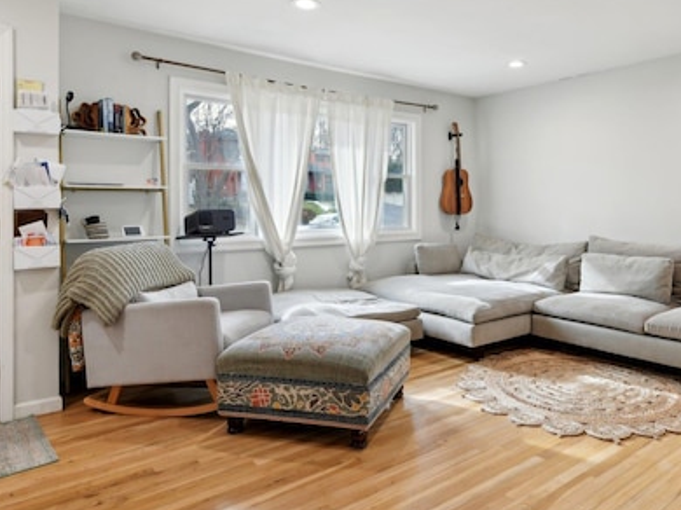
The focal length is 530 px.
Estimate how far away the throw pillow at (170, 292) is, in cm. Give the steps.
Edge pixels: (134, 298), (197, 289)
Actual size: about 39.3 cm
Size in the image = sqrt((197 - 134)^2 + (298 - 289)^2) = 64 px
Distance = focal length * actual size / size in the image = 530 * 39.3 / 64 = 325.5 cm
